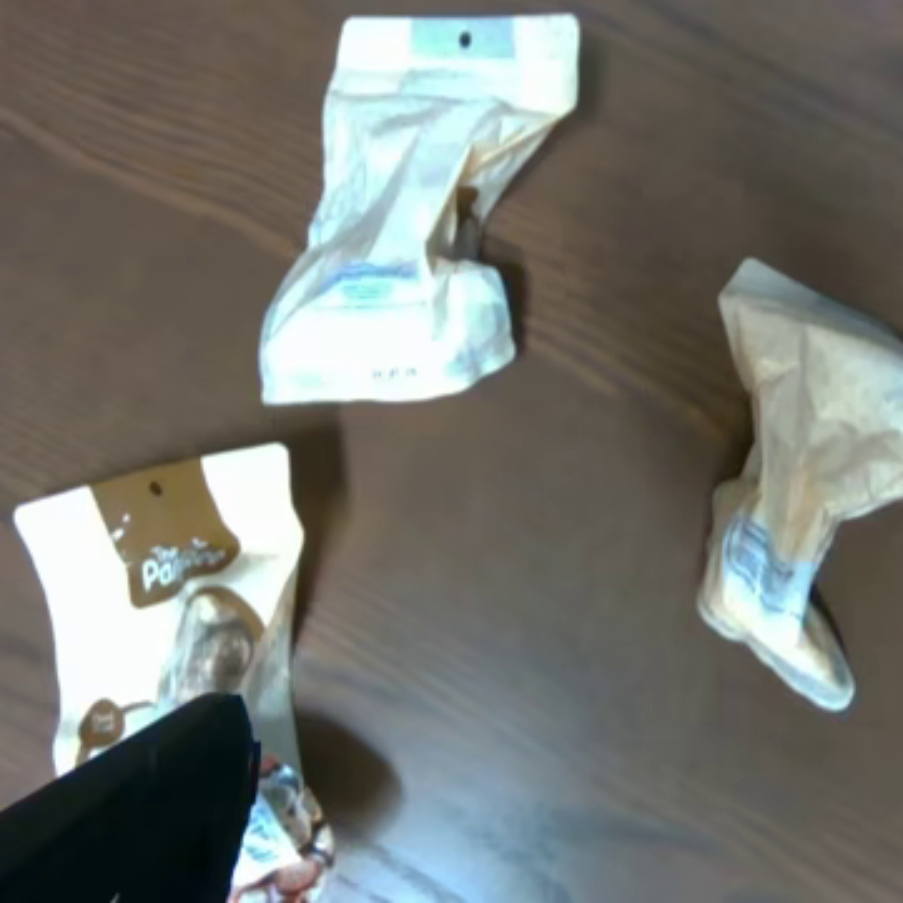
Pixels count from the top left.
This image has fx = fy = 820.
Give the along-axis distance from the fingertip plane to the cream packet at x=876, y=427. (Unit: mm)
282 mm
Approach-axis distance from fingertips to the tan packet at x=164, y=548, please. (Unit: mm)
263 mm
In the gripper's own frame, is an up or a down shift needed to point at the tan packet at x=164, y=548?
down
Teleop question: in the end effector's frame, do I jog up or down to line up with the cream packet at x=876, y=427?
down
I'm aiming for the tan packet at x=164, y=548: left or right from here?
left
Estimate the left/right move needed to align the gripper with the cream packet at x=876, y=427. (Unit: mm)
right 146 mm
